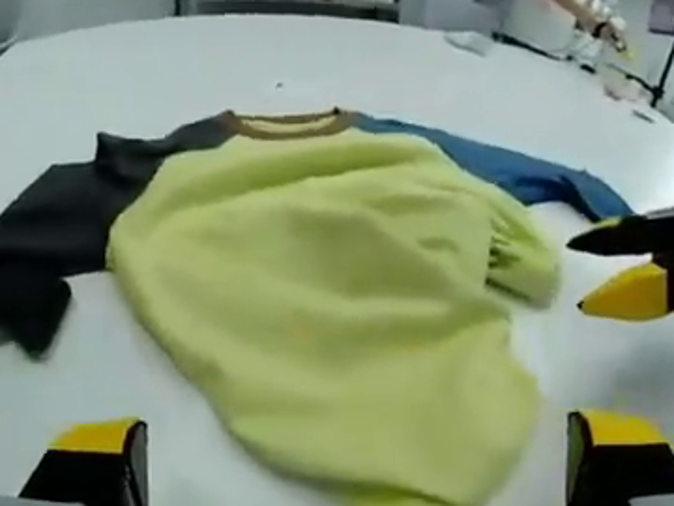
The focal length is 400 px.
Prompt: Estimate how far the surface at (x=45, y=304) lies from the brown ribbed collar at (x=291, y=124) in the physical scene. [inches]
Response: The distance of the brown ribbed collar at (x=291, y=124) from the surface at (x=45, y=304) is about 10.9 inches.

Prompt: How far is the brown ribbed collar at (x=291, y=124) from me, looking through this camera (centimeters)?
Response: The camera sees the brown ribbed collar at (x=291, y=124) at a depth of 37.2 centimeters.

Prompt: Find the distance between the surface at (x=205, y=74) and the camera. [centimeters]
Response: Along the camera's viewing axis, the surface at (x=205, y=74) is 47.0 centimeters out.

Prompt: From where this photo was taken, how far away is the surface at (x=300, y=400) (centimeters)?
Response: The surface at (x=300, y=400) is at a depth of 16.7 centimeters.

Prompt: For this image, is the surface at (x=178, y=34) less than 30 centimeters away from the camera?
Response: No

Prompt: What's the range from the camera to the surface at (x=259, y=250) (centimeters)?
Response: The surface at (x=259, y=250) has a depth from the camera of 23.1 centimeters.

